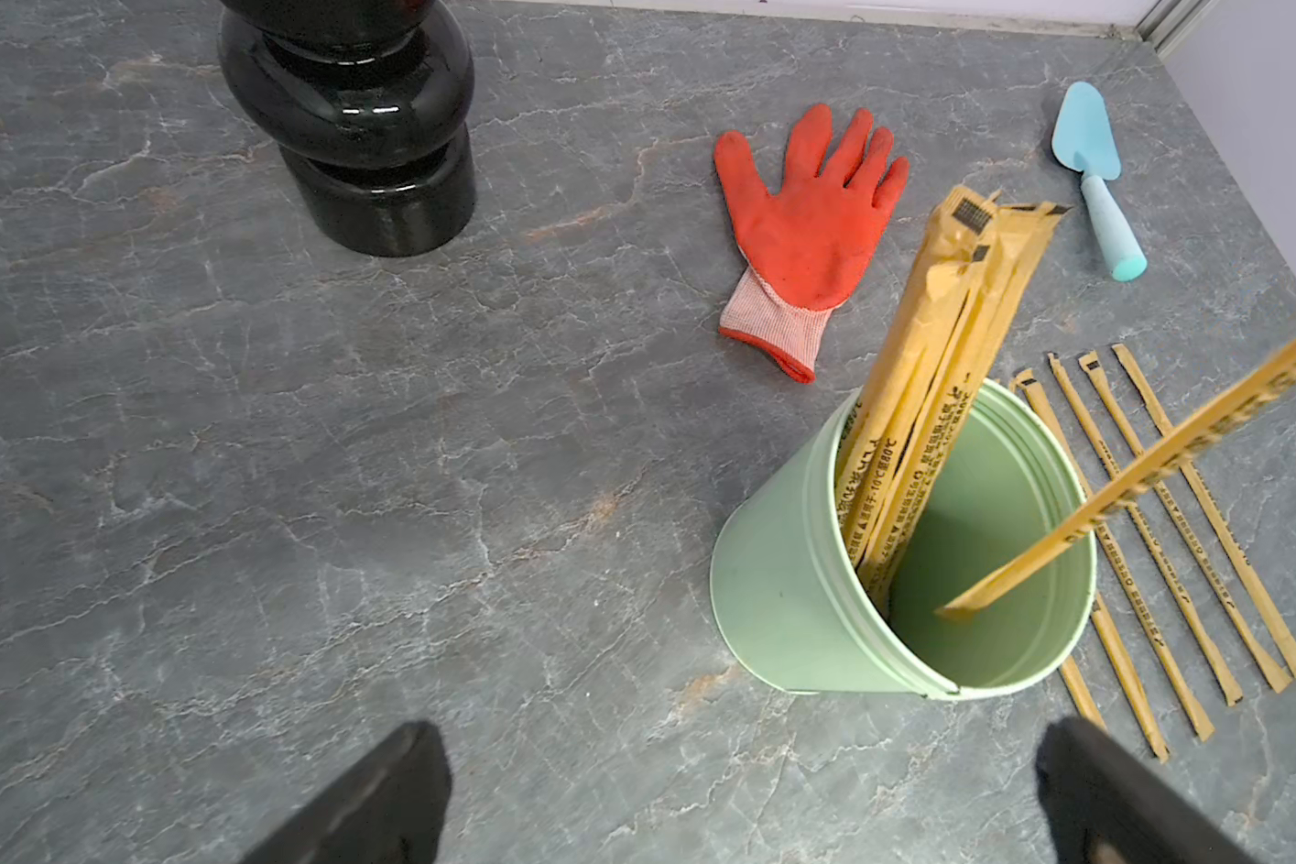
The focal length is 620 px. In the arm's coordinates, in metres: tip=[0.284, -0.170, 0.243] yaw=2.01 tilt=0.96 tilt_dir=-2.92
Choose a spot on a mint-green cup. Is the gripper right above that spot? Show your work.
Mint-green cup: pixel (806, 633)
Going straight down, the gripper lands at: (595, 740)
Offset right in the image ≈ 0.062 m
Offset up in the image ≈ 0.033 m
Image right, in the arm's axes = (cos(yaw), sin(yaw)) = (cos(2.01), sin(2.01)) = (-0.425, 0.905)
Image up, in the arm's axes = (-sin(yaw), cos(yaw)) = (-0.905, -0.425)
Move = offset right · image right + offset up · image up = 0.062 · (-0.425, 0.905) + 0.033 · (-0.905, -0.425) = (-0.056, 0.042) m
Goal = tip + move = (0.284, -0.170) + (-0.056, 0.042) = (0.228, -0.128) m
Length of the move = √((-0.056)² + 0.042²) = 0.070 m
Lined up (within 0.02 m)? 0.070 ≥ 0.02, so no
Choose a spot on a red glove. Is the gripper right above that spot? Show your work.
Red glove: pixel (806, 233)
Going straight down, the gripper lands at: (595, 740)
Offset right in the image ≈ 0.116 m
Offset up in the image ≈ 0.292 m
Image right, in the arm's axes = (cos(yaw), sin(yaw)) = (cos(2.01), sin(2.01)) = (-0.425, 0.905)
Image up, in the arm's axes = (-sin(yaw), cos(yaw)) = (-0.905, -0.425)
Move = offset right · image right + offset up · image up = 0.116 · (-0.425, 0.905) + 0.292 · (-0.905, -0.425) = (-0.314, -0.019) m
Goal = tip + move = (0.284, -0.170) + (-0.314, -0.019) = (-0.030, -0.189) m
Length of the move = √((-0.314)² + (-0.019)²) = 0.315 m
Lined up (within 0.02 m)? 0.315 ≥ 0.02, so no
